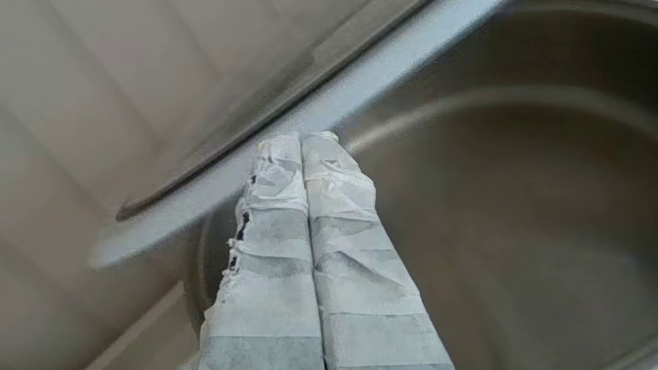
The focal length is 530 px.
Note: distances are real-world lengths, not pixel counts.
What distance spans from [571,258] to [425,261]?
90 mm

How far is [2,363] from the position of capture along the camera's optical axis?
41.9 cm

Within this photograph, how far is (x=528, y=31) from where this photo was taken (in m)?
0.381

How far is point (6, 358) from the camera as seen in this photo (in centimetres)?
42.0

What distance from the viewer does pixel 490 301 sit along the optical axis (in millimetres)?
346

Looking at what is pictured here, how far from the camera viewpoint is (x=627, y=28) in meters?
0.327

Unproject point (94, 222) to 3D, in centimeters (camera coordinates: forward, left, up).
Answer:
(43.7, 20.3, -3.3)

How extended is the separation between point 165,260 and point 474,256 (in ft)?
0.913

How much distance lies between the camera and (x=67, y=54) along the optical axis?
37.5 cm

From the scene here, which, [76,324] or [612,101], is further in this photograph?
[76,324]

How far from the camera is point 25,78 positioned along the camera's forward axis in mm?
362

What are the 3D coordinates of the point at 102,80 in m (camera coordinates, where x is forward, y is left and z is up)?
(0.400, 0.180, 0.083)

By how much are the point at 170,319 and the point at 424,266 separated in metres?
0.222

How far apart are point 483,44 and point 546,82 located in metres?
0.052

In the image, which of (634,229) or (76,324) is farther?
(76,324)

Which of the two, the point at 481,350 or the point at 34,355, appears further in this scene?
the point at 34,355

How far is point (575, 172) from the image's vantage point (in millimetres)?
376

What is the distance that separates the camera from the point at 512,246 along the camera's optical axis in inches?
14.42

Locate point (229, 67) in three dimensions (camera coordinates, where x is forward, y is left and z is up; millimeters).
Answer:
(478, 92, 108)

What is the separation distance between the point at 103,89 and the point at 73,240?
132mm

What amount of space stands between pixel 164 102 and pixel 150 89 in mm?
18
